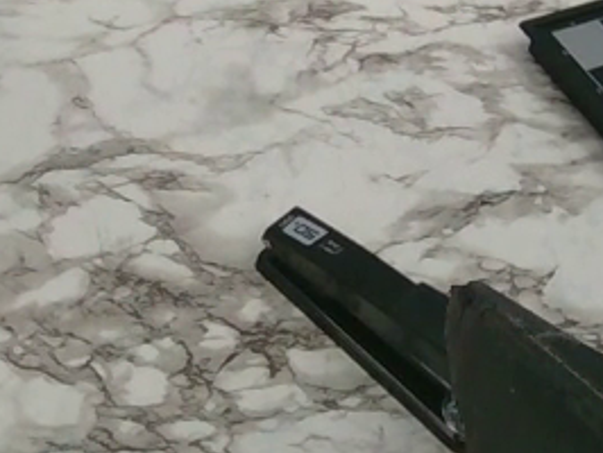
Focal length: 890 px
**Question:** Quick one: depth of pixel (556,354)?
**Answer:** Estimated at 11.1 cm.

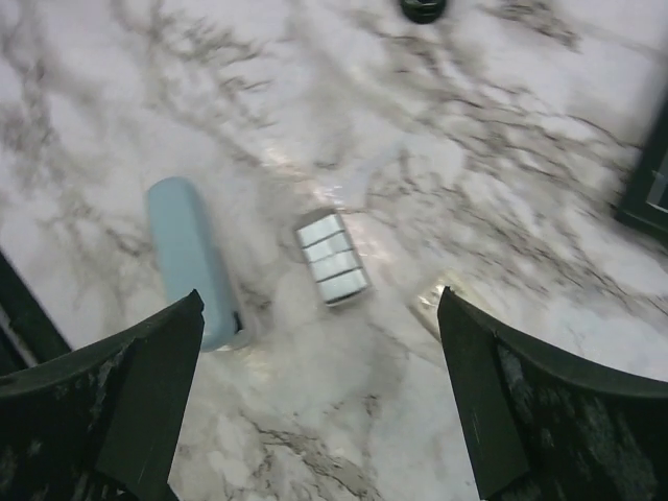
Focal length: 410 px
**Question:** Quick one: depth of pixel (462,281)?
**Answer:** Estimated at 24.8 cm.

